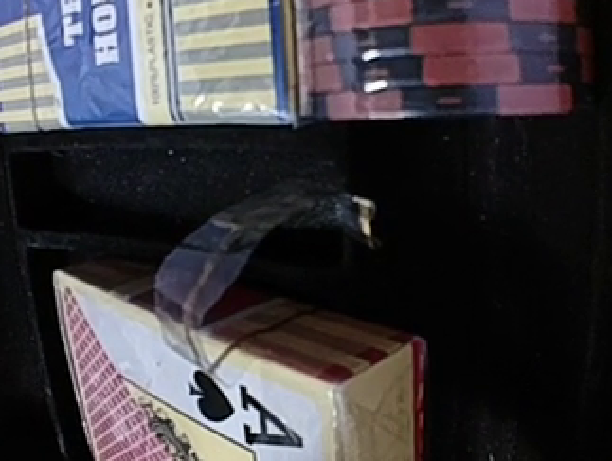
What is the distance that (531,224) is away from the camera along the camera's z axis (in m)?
0.10

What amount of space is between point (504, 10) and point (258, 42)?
0.04 m

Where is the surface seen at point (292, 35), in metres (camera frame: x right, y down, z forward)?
(-0.002, -0.030, 0.096)

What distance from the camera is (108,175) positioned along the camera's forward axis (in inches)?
6.14

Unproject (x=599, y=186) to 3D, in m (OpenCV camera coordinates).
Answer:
(0.037, -0.006, 0.076)

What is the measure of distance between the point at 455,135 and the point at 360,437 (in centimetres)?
5.1

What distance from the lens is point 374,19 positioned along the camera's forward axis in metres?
0.07

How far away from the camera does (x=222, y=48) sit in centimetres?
10.1

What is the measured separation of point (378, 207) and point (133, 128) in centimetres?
5.7

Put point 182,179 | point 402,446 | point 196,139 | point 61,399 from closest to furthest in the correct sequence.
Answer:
point 402,446
point 196,139
point 182,179
point 61,399

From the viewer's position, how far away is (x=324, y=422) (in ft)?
0.29

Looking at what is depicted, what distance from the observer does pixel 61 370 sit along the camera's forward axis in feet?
0.55

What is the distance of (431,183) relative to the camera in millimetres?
108

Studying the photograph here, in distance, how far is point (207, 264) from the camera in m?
0.10

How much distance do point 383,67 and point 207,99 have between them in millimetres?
45

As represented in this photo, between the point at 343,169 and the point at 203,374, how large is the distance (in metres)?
0.04

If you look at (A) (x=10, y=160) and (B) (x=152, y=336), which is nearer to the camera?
(B) (x=152, y=336)

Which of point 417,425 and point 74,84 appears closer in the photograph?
point 417,425

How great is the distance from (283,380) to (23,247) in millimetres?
99

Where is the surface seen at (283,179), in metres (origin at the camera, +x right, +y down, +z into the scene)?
(-0.004, -0.010, 0.122)

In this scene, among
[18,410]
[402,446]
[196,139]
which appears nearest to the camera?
[402,446]

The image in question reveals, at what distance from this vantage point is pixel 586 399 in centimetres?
8.2

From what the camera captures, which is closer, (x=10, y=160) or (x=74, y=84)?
(x=74, y=84)
